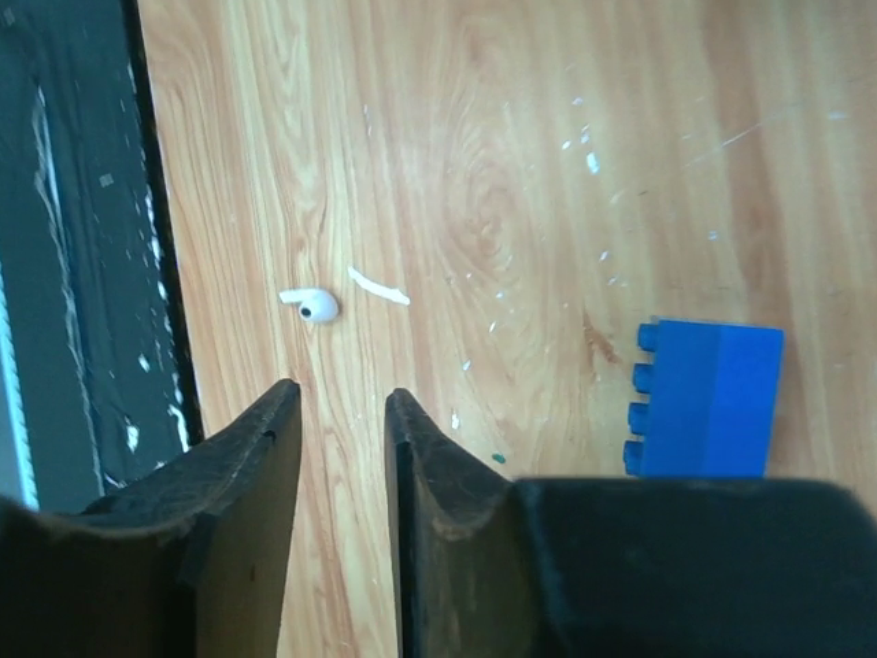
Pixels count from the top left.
Is the separation between the earbud and the tool tip below 27cm?

Yes.

